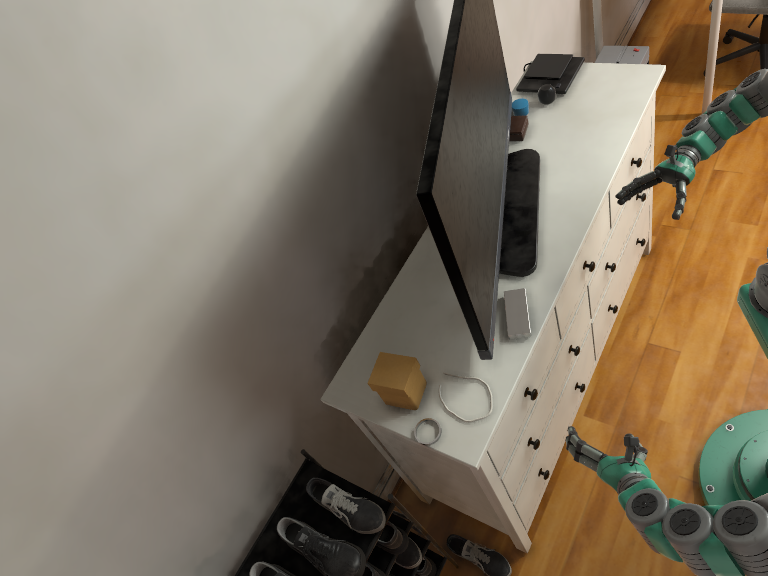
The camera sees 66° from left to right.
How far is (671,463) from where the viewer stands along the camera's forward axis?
2.172m

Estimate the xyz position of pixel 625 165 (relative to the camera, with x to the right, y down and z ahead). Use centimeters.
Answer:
(81.3, -41.3, 199.0)

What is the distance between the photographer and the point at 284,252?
1.600 meters

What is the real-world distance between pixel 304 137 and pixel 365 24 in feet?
1.267

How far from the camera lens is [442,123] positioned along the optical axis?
1.177 m

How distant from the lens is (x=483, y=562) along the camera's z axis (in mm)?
2129

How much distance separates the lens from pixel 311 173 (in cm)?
161.5

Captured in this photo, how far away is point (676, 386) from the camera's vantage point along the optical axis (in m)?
2.333

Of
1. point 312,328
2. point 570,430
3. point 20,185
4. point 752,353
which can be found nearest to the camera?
point 20,185

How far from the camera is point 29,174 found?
102.7 centimetres

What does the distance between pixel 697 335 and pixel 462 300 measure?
157.8 centimetres

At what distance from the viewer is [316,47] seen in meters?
1.519

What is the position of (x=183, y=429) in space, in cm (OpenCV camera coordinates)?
(-49.3, 34.8, 145.3)

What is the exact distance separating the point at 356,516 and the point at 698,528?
3.062ft

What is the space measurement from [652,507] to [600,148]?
1.274 metres

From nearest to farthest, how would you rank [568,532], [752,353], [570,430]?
[570,430]
[568,532]
[752,353]

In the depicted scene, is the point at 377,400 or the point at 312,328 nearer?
the point at 377,400

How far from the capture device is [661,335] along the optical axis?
8.133ft

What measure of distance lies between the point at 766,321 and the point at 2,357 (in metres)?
1.708

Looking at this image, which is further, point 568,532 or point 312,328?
point 568,532

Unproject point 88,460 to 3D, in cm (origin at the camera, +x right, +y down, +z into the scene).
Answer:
(-62.8, 36.6, 125.5)

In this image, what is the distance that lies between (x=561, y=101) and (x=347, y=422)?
53.66 inches

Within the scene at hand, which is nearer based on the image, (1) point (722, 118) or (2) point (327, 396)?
(1) point (722, 118)
